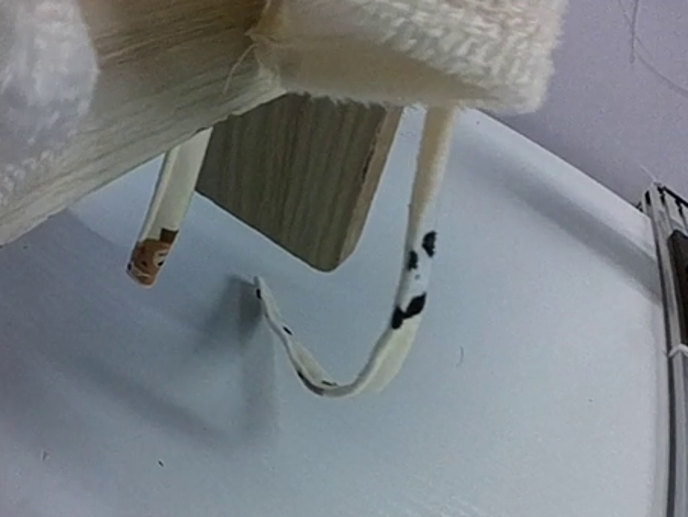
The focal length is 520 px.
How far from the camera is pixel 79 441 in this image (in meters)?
0.160

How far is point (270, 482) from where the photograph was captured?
0.175m

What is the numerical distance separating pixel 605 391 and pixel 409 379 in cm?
13.4

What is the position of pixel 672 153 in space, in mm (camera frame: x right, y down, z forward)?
(386, -126, 516)

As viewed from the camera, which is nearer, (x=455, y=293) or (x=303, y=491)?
(x=303, y=491)

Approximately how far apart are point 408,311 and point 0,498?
0.483 ft

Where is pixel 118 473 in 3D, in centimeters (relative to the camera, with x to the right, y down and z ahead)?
(-7.8, 7.5, 15.7)

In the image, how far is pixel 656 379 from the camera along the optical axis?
300 mm

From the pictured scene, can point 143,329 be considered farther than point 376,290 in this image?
No

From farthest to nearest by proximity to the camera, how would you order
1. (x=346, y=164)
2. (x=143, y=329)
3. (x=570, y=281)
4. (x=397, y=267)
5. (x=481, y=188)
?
1. (x=481, y=188)
2. (x=570, y=281)
3. (x=397, y=267)
4. (x=143, y=329)
5. (x=346, y=164)

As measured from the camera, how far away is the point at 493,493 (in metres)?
0.201

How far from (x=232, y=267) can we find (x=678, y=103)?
527 mm

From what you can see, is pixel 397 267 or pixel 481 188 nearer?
pixel 397 267

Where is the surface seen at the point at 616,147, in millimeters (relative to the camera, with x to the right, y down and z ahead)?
(321, -132, 544)

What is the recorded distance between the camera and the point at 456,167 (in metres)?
0.428

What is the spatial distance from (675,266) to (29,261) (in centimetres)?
50.3

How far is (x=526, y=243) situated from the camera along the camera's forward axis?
1.213 feet

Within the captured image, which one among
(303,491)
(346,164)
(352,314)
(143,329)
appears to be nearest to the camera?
(346,164)

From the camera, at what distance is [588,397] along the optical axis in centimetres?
26.5

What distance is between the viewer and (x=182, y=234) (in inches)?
10.25

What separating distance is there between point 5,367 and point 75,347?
0.031 metres

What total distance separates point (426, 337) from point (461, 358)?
0.021 metres

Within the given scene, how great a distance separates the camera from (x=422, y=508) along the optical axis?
186 mm
